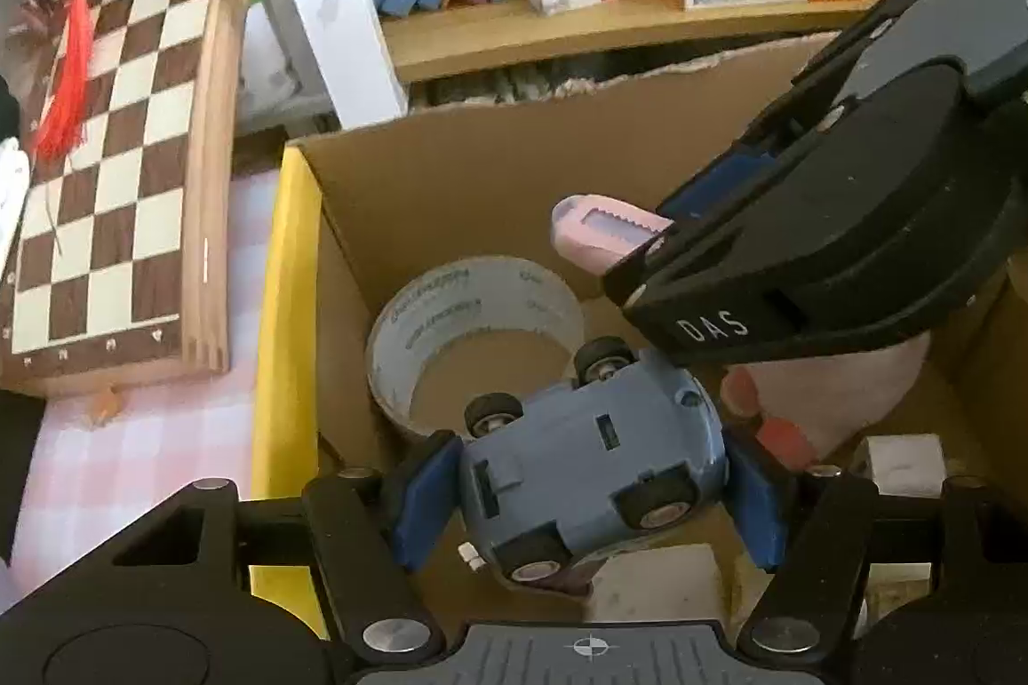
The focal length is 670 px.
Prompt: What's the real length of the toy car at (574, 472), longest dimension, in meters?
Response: 0.055 meters.

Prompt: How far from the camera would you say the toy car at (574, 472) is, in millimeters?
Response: 125 millimeters.

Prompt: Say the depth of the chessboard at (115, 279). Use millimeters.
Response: 252 millimeters.

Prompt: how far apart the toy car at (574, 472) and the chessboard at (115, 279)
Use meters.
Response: 0.258 meters.

